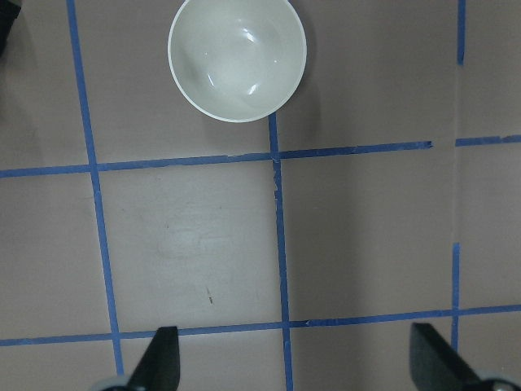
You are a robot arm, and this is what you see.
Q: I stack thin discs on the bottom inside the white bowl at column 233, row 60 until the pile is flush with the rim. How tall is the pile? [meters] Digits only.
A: 0.061
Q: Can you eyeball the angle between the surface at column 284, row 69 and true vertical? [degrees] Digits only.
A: 32
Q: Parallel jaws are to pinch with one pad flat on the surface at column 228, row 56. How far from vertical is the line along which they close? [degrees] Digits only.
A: 7
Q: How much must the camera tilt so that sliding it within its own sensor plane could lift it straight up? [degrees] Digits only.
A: 81
